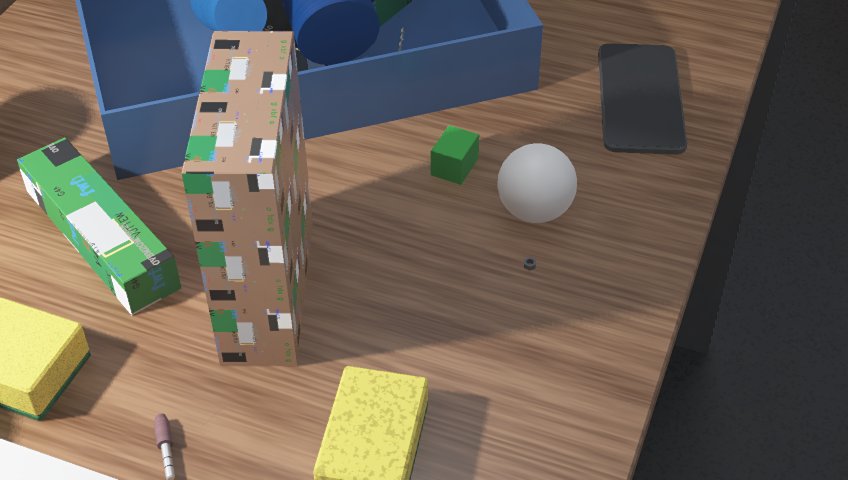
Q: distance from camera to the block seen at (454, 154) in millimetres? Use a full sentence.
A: Looking through the camera, the block seen at (454, 154) is about 1066 mm away.
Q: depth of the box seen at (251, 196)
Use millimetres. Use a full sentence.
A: Along the camera's viewing axis, the box seen at (251, 196) is 814 mm out.
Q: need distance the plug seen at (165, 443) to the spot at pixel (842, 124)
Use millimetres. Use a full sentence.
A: As the crow flies, the plug seen at (165, 443) to the spot at pixel (842, 124) is 1893 mm.
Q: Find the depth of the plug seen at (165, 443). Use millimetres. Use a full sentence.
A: The plug seen at (165, 443) sits 884 mm from the camera.
